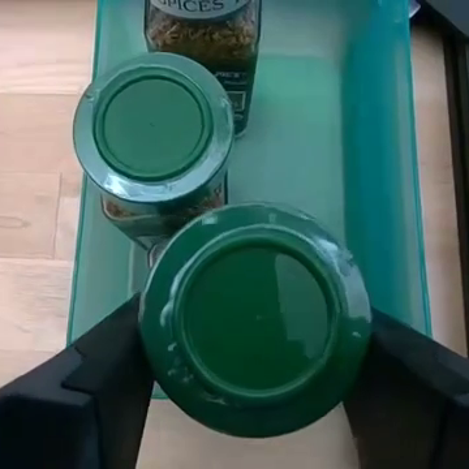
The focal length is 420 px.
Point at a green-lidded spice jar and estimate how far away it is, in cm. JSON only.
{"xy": [257, 317], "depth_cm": 7.9}
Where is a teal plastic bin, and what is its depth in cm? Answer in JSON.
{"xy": [378, 155], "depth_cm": 19.3}
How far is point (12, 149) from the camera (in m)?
0.233
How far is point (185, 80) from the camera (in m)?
0.117
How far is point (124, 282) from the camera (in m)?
0.214
